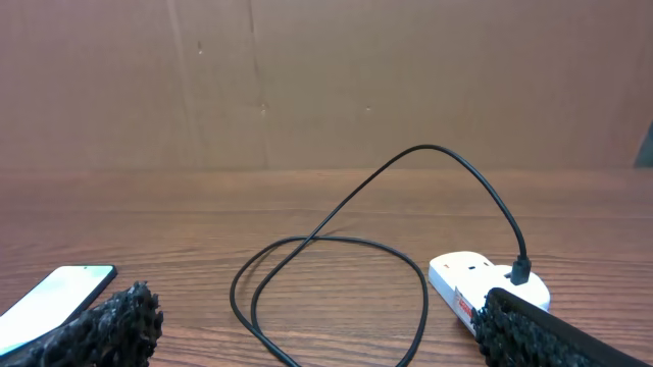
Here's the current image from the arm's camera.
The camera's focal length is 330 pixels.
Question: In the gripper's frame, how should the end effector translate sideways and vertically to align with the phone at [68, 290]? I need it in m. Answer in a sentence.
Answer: Go 0.277 m to the left and 0.182 m down.

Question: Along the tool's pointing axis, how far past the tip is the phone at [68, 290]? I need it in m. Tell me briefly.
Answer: Roughly 0.200 m.

